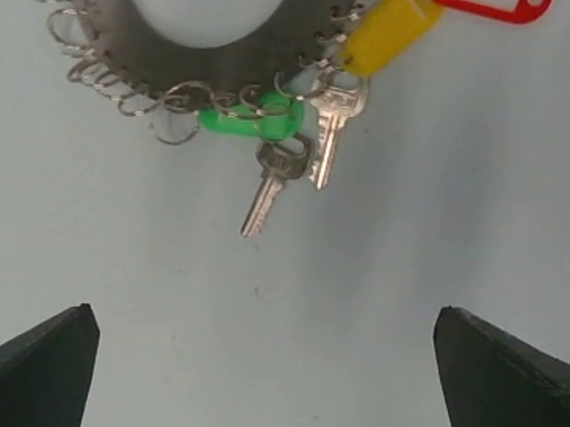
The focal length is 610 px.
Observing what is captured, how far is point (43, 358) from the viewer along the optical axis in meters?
0.112

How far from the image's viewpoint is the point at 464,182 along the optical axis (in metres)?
0.253

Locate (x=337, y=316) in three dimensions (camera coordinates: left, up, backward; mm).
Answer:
(-23, -46, -272)

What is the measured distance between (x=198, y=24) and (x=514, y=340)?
211 millimetres

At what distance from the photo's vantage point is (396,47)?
0.253 metres

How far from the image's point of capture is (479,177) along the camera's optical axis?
0.822 feet

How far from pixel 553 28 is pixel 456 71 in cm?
3.8

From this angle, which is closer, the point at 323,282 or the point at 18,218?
the point at 323,282

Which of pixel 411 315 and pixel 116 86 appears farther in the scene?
pixel 116 86

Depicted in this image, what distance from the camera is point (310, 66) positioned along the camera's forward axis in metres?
0.264

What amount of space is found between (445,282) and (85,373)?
0.165m

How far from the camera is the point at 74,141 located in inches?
11.90

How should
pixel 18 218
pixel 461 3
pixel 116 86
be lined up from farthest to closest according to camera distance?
1. pixel 18 218
2. pixel 116 86
3. pixel 461 3

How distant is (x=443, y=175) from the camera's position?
0.836 feet

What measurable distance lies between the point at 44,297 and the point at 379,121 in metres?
0.194

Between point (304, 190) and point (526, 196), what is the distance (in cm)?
9.1

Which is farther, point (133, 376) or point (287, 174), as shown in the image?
point (133, 376)

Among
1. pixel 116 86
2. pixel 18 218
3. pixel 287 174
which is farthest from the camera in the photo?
pixel 18 218

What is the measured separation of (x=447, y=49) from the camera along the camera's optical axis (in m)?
0.250

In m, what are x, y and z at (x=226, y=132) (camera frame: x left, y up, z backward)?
(0.026, 0.036, -0.276)

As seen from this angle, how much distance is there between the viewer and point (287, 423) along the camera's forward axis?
0.932 feet

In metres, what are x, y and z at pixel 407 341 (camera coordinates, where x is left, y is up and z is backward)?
(-0.053, -0.056, -0.264)
